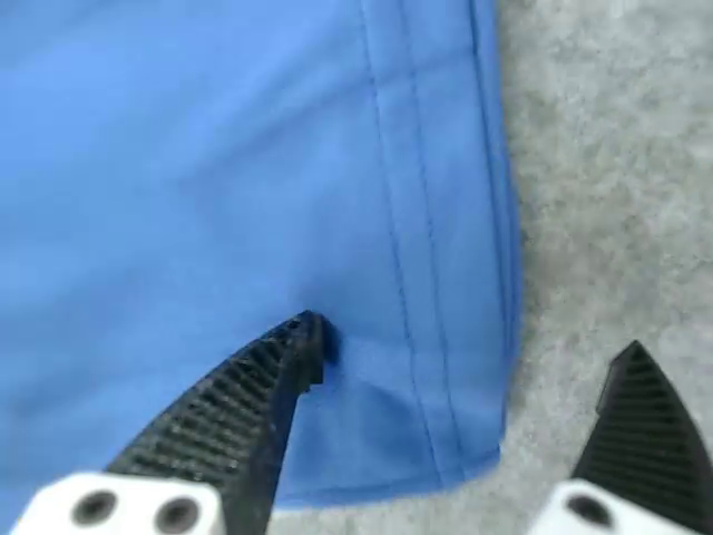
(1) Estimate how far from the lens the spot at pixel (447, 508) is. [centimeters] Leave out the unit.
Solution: 16.2
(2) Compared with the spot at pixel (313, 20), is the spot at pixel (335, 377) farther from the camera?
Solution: Yes.
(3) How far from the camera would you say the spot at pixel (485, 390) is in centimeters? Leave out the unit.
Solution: 13.2
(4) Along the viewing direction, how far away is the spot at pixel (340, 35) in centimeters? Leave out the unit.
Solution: 10.4
